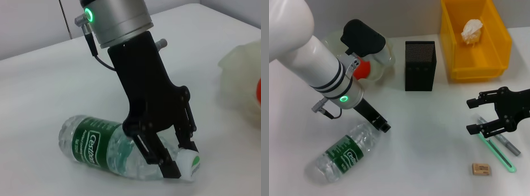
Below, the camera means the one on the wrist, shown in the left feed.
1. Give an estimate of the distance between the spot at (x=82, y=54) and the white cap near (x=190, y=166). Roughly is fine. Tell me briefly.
I get 0.48 m.
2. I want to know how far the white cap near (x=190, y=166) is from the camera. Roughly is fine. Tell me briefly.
Somewhere near 0.36 m.
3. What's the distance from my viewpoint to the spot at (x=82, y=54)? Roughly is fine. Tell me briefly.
0.78 m or so.
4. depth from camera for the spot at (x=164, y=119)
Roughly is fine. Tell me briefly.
Roughly 0.34 m.
